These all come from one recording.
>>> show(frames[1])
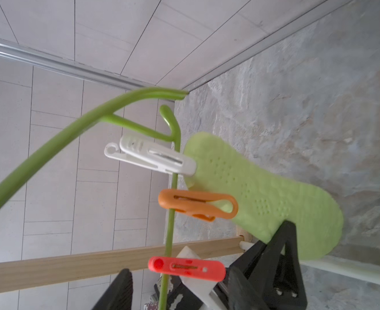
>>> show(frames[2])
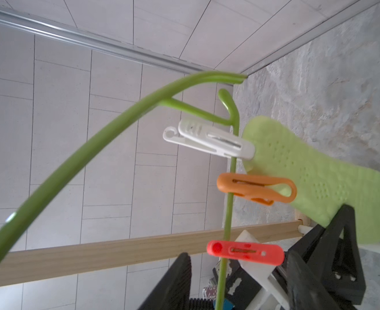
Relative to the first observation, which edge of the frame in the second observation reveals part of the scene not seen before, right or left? left
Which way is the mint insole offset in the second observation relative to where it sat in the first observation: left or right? right
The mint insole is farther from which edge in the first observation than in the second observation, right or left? right
